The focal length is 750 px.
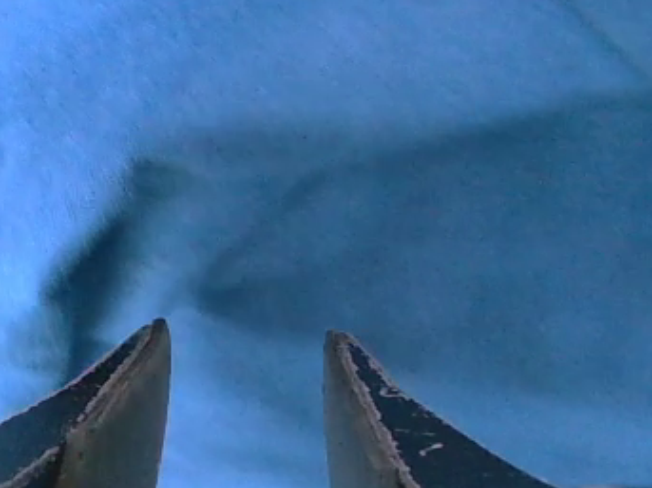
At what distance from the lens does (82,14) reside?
135 millimetres

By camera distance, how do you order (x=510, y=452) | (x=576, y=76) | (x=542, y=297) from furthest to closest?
(x=510, y=452) → (x=542, y=297) → (x=576, y=76)

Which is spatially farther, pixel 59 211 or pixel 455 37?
pixel 59 211

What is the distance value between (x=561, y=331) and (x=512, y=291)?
1.3 cm

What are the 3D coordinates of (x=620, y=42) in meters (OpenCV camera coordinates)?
(0.047, -0.032, 0.122)

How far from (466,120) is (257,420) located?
0.087 meters

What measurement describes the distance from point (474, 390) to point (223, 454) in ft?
0.214

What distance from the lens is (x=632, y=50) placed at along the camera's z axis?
12.2 centimetres

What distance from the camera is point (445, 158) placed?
0.136m

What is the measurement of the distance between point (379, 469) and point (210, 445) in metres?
0.112

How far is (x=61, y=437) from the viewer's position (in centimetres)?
8.6

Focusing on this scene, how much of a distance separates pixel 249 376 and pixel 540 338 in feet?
0.210

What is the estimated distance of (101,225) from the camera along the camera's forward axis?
6.08 inches

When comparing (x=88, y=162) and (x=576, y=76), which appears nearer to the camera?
(x=576, y=76)

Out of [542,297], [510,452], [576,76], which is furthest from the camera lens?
[510,452]

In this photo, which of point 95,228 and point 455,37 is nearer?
point 455,37

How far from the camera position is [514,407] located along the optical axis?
161 mm

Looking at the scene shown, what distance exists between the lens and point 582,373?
0.505 ft

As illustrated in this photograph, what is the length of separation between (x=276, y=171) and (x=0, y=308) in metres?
0.076

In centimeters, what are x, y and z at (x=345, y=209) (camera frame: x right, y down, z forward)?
(0.3, -0.7, 14.4)

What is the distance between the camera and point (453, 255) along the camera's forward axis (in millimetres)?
146

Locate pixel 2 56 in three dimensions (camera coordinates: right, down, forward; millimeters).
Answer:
(-63, -37, 141)

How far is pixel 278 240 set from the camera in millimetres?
150
